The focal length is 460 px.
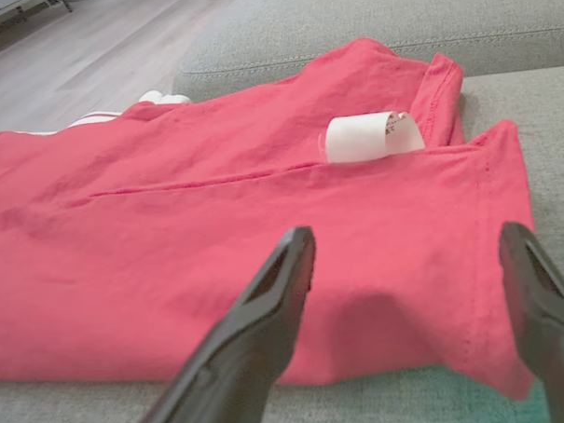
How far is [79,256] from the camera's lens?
0.212 metres

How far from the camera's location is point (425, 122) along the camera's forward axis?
0.219 meters

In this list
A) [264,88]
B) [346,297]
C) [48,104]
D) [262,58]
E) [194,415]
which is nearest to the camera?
[194,415]

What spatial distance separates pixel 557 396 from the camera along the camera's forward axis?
0.066 m

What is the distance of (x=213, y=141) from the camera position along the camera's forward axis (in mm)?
272

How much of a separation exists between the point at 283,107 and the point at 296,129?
2.5 centimetres

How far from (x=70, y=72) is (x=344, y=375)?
202.6 centimetres

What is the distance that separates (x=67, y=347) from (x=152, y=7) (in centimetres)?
260.3

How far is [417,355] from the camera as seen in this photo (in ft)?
0.421

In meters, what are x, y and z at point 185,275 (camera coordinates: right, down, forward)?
(-0.034, 0.023, 0.182)

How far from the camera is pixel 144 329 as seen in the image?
168 millimetres

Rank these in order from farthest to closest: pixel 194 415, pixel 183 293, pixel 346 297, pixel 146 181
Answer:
pixel 146 181, pixel 183 293, pixel 346 297, pixel 194 415

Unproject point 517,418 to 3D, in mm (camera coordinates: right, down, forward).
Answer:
(61, 56, 112)

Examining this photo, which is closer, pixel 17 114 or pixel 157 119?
pixel 157 119

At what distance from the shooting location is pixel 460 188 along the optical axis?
6.22 inches

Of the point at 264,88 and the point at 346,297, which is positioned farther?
the point at 264,88

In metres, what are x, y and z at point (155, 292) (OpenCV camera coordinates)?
(-0.044, 0.029, 0.182)

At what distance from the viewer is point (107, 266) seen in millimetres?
202

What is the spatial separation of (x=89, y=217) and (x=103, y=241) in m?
0.019

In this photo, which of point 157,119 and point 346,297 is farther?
point 157,119

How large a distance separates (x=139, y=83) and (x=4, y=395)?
1.557 meters

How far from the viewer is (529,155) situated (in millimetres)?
193

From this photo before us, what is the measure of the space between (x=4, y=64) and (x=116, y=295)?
2.461 meters
